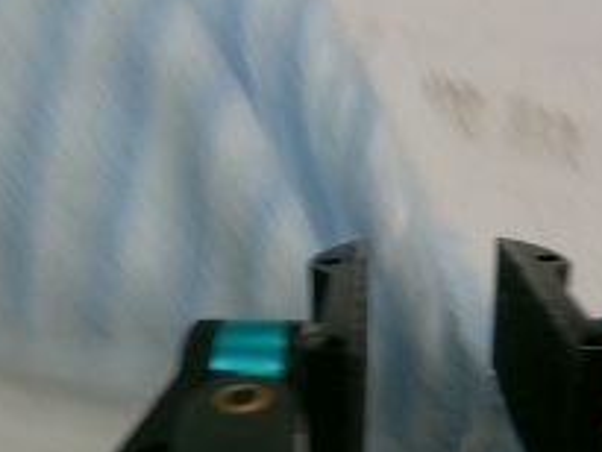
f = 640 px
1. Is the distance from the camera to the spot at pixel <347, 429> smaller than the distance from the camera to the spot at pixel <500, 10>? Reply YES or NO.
YES
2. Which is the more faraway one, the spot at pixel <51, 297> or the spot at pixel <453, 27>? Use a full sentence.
For the spot at pixel <51, 297> versus the spot at pixel <453, 27>, the deeper object is the spot at pixel <453, 27>.
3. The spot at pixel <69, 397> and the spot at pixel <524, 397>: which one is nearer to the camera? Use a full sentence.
In the depth comparison of the spot at pixel <69, 397> and the spot at pixel <524, 397>, the closer one is the spot at pixel <524, 397>.
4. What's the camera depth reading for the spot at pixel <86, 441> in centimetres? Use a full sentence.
The depth at the spot at pixel <86, 441> is 12 cm.
